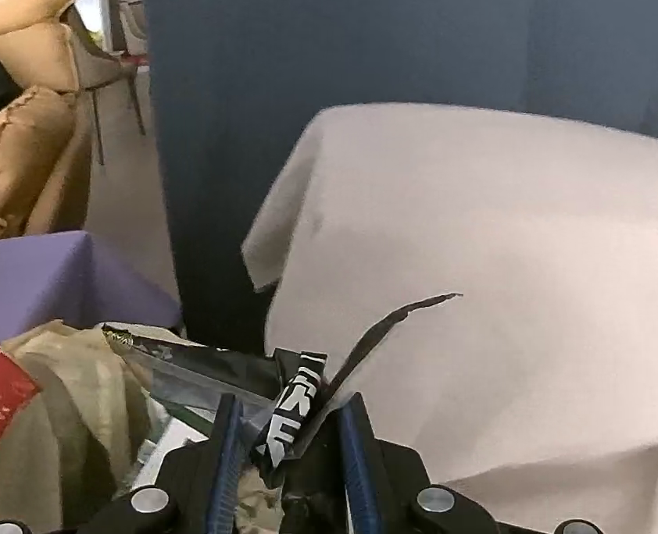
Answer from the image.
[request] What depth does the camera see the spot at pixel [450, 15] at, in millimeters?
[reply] About 390mm
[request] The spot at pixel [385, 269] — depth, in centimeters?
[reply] About 22.4cm
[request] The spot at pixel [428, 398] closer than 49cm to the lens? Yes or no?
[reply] Yes
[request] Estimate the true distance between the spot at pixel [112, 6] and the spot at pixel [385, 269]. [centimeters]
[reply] About 412.7cm
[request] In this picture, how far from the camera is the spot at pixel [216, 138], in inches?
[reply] About 17.8in
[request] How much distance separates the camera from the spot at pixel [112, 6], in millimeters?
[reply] About 3264mm
